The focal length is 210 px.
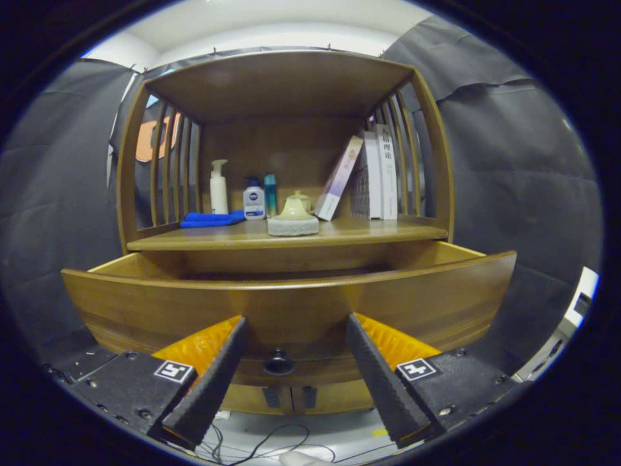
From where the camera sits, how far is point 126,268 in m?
0.211

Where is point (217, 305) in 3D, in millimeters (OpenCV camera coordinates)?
(-66, 59, 130)

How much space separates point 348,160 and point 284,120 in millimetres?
281

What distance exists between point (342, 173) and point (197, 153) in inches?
16.78

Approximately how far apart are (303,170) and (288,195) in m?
0.095

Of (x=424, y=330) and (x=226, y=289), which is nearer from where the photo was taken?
(x=226, y=289)

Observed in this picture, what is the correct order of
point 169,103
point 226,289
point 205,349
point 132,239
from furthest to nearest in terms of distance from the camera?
1. point 169,103
2. point 132,239
3. point 226,289
4. point 205,349

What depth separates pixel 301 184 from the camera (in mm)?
590

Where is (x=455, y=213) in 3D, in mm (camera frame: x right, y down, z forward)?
(622, -95, 722)

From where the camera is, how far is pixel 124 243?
236 millimetres

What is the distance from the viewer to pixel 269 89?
1.204ft

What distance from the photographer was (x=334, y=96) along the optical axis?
415mm

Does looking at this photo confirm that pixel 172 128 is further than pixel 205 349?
Yes

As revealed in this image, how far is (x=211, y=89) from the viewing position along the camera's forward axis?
31.6 centimetres

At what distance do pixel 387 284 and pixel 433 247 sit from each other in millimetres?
217

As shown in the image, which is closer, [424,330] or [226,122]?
[424,330]

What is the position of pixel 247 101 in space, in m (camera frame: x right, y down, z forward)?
(-0.155, -0.394, 0.418)

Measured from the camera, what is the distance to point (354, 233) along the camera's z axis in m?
0.288

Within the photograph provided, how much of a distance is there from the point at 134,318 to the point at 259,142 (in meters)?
0.587

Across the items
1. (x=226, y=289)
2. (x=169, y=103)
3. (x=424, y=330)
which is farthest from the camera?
(x=169, y=103)

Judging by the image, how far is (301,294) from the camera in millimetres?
134

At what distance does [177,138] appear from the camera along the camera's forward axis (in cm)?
38.4

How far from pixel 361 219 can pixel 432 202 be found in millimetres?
630
